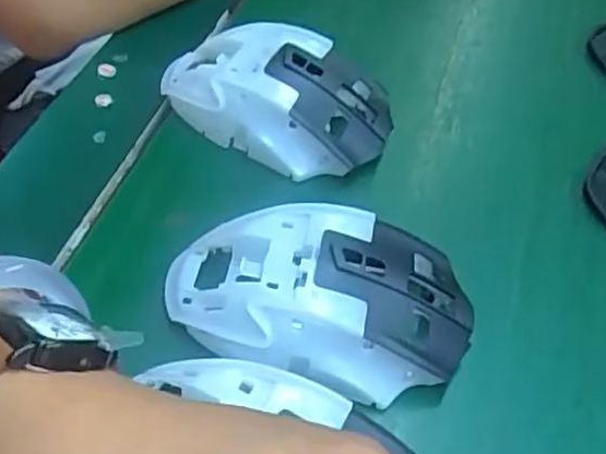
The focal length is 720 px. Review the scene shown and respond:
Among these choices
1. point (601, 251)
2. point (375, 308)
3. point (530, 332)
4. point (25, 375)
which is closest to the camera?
point (25, 375)

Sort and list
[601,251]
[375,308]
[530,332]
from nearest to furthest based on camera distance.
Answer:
[375,308] → [530,332] → [601,251]

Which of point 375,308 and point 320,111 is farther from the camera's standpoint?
point 320,111

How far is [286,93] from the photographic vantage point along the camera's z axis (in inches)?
12.81

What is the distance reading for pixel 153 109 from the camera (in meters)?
0.361

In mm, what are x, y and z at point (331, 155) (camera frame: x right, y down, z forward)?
(13, -34, 335)

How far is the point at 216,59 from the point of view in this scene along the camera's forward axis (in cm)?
34.9

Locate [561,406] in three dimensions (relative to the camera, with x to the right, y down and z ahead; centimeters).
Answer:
(9.6, 6.7, 28.0)

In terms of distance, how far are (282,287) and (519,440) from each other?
0.335 ft

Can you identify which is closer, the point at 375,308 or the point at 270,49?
the point at 375,308

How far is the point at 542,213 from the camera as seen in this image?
1.129 ft

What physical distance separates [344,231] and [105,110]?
0.494ft

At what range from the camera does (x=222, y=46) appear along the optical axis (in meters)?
0.353

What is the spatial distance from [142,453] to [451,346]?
0.161 metres

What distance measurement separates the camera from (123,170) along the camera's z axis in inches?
13.21

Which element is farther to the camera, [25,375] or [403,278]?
[403,278]

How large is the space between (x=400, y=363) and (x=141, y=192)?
14.5 centimetres

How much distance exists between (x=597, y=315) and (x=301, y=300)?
12.9 centimetres

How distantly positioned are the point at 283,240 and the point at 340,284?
0.029 meters

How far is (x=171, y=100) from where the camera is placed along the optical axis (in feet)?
1.162

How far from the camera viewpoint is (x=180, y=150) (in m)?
0.349

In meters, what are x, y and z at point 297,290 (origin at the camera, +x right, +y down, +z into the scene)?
(-0.002, 0.023, 0.262)

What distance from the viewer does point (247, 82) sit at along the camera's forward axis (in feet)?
1.084
